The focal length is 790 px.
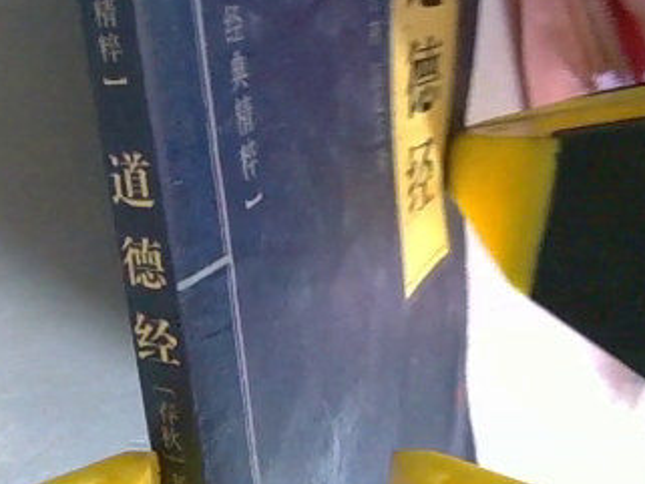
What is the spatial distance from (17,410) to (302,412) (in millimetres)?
52

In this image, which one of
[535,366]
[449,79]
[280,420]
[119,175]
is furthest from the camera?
[535,366]

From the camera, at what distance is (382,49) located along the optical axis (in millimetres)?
136

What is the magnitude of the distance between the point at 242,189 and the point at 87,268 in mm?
52

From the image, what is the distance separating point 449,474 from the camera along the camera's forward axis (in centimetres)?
8.5

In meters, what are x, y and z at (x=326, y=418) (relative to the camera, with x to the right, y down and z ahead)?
(0.000, 0.026, 0.121)

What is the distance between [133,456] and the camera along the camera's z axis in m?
0.09

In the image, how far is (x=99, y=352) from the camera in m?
0.14

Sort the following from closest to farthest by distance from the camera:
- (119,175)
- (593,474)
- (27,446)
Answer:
(119,175) < (27,446) < (593,474)

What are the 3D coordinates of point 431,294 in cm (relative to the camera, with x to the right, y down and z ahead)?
(2.3, 1.1, 17.5)

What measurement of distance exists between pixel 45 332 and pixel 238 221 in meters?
0.06

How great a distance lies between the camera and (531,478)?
309 millimetres

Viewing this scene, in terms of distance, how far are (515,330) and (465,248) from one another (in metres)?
0.07

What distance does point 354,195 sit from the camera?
0.13 m

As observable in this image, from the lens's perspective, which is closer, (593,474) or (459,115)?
(459,115)

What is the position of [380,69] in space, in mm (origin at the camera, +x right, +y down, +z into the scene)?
(10, -30, 136)

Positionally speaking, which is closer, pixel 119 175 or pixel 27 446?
pixel 119 175

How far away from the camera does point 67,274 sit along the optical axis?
0.13 meters

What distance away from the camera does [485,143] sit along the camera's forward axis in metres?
0.17

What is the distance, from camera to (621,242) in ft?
0.51

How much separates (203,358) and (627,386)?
319mm

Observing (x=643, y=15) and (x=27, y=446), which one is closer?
(x=27, y=446)

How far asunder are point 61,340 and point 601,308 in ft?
0.34
